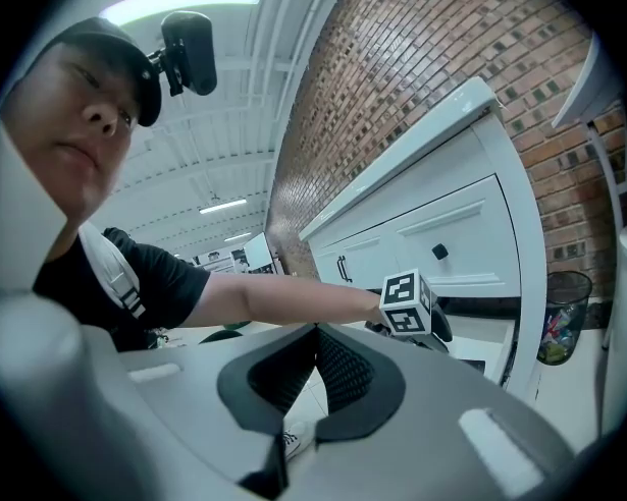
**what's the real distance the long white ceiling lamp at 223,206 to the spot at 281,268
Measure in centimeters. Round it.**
Around 226 cm.

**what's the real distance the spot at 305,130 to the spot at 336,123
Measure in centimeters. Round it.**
Around 63 cm.

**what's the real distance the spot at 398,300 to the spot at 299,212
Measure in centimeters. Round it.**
Around 220 cm.

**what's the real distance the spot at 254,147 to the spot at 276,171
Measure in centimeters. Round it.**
Around 63 cm.

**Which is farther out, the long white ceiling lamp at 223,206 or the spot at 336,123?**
The long white ceiling lamp at 223,206 is more distant.

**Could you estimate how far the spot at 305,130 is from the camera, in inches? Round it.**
I'd say 59 in.

